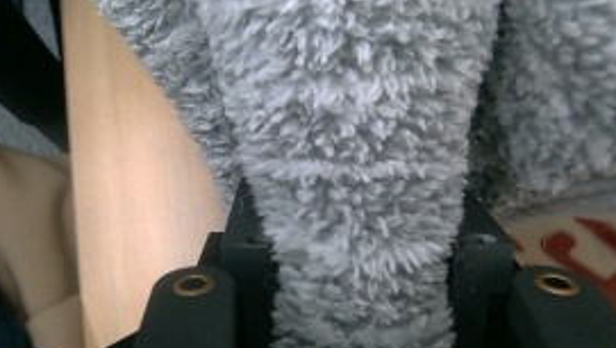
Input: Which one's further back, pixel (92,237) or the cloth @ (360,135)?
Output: Pixel (92,237) lies farther out.
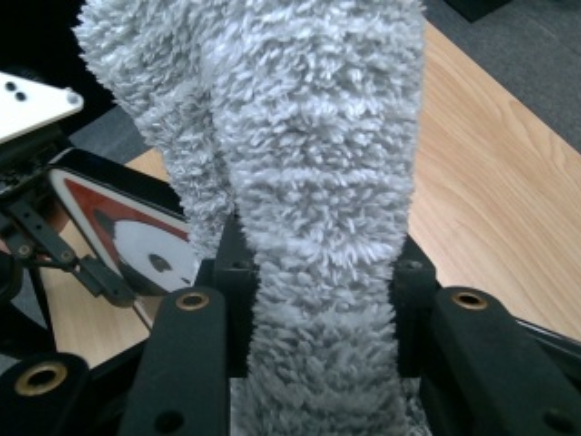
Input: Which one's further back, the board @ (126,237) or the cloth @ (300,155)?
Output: The board lies farther out.
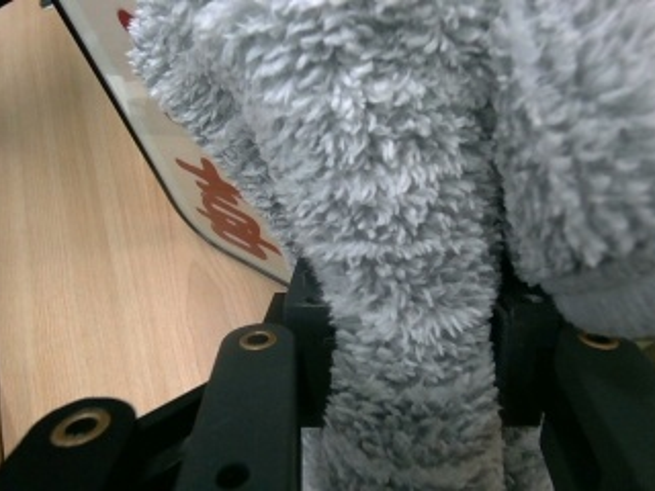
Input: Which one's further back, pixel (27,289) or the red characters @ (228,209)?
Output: Pixel (27,289) lies farther out.
